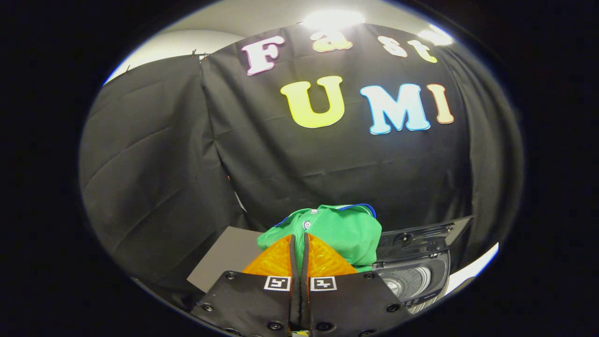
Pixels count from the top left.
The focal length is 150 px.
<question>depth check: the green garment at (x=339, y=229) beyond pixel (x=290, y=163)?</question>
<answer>No</answer>
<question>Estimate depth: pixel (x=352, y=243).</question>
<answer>12.7 cm</answer>
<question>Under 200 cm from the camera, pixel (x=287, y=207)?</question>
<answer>Yes</answer>
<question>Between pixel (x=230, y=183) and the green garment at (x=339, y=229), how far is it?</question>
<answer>93.4 cm</answer>
